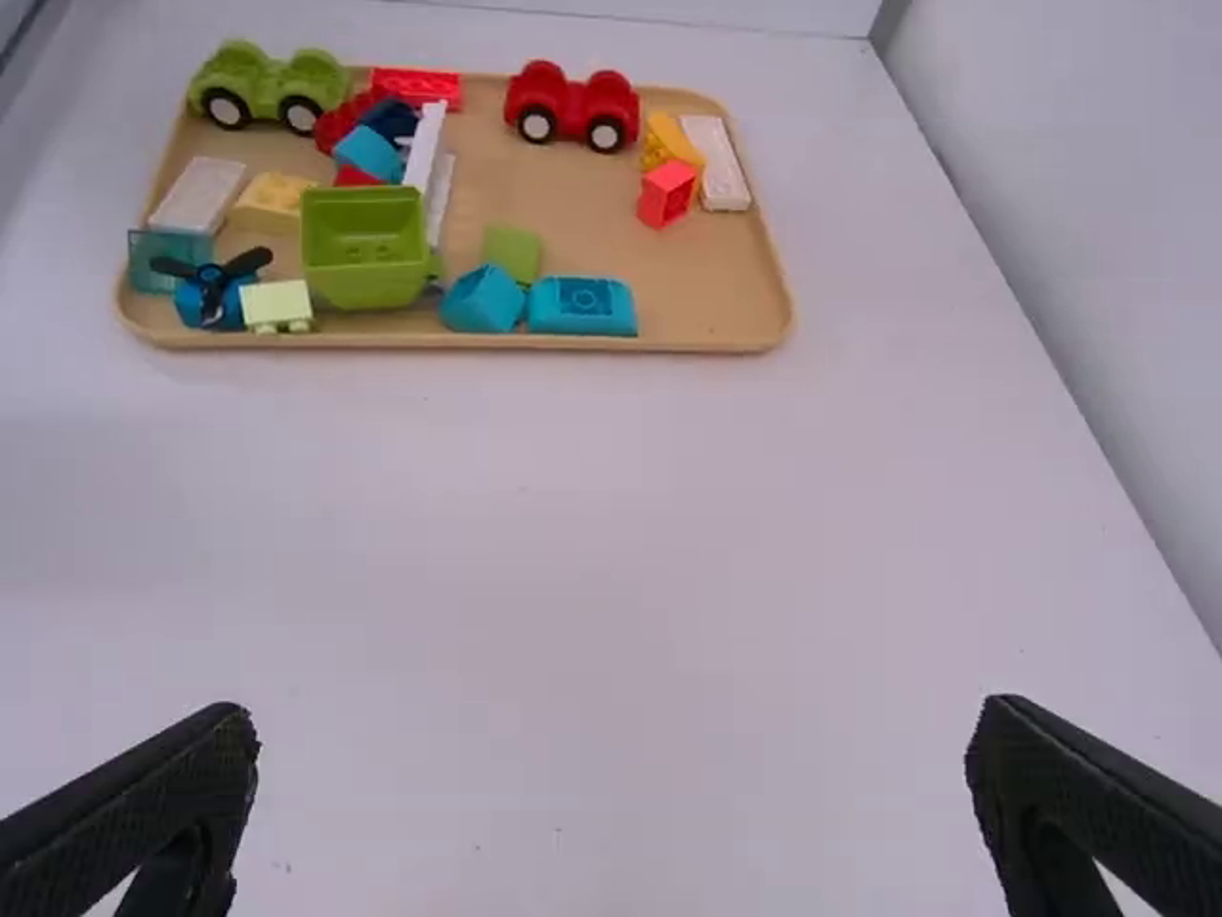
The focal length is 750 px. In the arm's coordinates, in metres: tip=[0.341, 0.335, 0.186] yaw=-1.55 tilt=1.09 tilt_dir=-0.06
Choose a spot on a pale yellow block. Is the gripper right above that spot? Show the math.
Pale yellow block: pixel (270, 205)
Where the gripper would land: (530, 915)
Gap right in the image ≈ -0.176 m
Gap up in the image ≈ 0.352 m
Image right, in the arm's axes = (cos(yaw), sin(yaw)) = (cos(-1.55), sin(-1.55)) = (0.021, -1.000)
Image up, in the arm's axes = (-sin(yaw), cos(yaw)) = (1.000, 0.021)
Move = gap right * image right + gap up * image up = -0.176 * (0.021, -1.000) + 0.352 * (1.000, 0.021) = (0.348, 0.183) m
New position = tip + move = (0.341, 0.335) + (0.348, 0.183) = (0.689, 0.518) m
Length of the move = sqrt(0.348^2 + 0.183^2) = 0.393 m
Lined up (within 0.02 m)? 0.393 >= 0.02, so no
